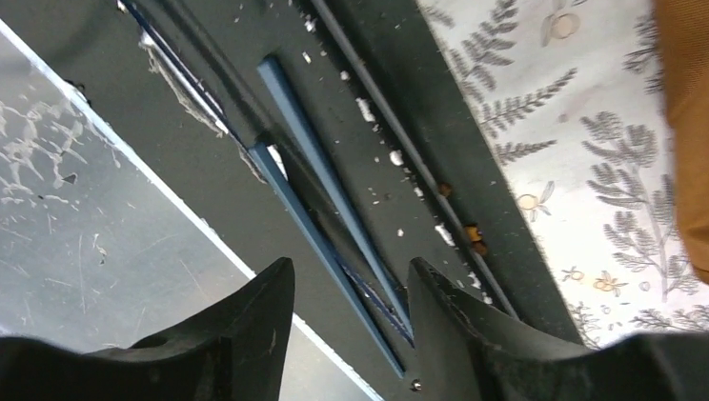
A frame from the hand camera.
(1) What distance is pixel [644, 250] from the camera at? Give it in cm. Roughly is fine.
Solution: 18 cm
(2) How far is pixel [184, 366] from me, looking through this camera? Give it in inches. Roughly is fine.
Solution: 2 in
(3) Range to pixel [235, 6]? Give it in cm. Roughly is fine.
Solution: 16 cm
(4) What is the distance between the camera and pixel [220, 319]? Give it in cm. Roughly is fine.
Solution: 9 cm
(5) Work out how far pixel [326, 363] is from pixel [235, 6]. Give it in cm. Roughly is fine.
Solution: 24 cm
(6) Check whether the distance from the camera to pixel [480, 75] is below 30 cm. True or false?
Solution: true
